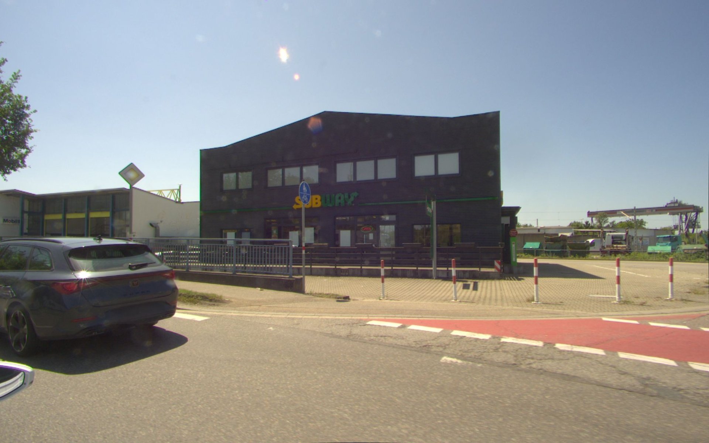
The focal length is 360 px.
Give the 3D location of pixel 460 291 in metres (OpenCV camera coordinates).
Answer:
(3.31, 1.91, 11.37)

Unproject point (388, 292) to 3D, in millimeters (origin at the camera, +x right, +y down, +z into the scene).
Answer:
(1058, 1950, 11528)

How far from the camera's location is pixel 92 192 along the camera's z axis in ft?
108

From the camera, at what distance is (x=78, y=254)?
181 inches

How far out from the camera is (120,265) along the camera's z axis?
488cm

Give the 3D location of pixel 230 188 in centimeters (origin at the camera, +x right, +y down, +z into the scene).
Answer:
(-783, -237, 2274)

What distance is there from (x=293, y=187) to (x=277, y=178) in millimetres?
1334

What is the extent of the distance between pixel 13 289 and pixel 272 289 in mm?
5994

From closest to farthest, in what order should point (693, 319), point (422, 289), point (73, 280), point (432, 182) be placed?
point (73, 280) → point (693, 319) → point (422, 289) → point (432, 182)

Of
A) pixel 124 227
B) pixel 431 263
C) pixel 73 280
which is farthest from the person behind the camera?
pixel 124 227

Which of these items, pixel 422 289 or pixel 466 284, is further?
pixel 466 284

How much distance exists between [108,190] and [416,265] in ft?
94.6

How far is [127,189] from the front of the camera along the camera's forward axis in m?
31.2

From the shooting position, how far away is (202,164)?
76.6 feet

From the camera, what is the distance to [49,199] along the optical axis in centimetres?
3535

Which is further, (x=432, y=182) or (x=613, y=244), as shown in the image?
(x=613, y=244)

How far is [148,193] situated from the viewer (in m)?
32.8

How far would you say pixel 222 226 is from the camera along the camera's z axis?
74.3 feet

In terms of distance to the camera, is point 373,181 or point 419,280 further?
point 373,181

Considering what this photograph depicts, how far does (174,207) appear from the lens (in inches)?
1396

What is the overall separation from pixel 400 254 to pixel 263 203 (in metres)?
8.78

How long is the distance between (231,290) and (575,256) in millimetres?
41609

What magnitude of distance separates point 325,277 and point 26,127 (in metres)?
14.2
